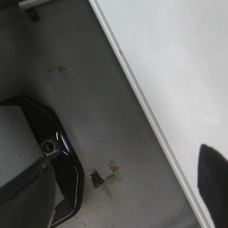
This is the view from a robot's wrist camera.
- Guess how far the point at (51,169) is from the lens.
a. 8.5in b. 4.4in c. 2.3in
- b
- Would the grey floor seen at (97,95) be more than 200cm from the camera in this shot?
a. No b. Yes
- a
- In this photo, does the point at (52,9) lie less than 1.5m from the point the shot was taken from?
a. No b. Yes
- b
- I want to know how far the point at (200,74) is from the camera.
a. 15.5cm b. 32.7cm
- b
